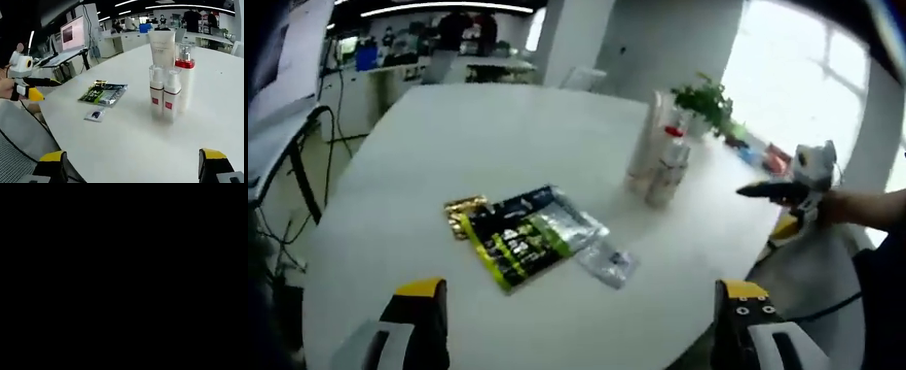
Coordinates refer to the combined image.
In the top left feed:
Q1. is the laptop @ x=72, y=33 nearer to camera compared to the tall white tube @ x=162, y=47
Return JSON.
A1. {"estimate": false}

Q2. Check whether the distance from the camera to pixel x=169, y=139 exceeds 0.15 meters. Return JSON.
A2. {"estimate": true}

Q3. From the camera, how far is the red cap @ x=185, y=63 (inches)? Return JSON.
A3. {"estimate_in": 7.5}

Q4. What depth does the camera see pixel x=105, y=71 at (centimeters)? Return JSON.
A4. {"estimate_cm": 61.5}

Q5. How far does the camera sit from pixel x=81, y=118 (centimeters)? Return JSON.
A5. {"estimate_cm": 31.4}

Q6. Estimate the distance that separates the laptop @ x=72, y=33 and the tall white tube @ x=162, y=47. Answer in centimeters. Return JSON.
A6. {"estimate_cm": 77.0}

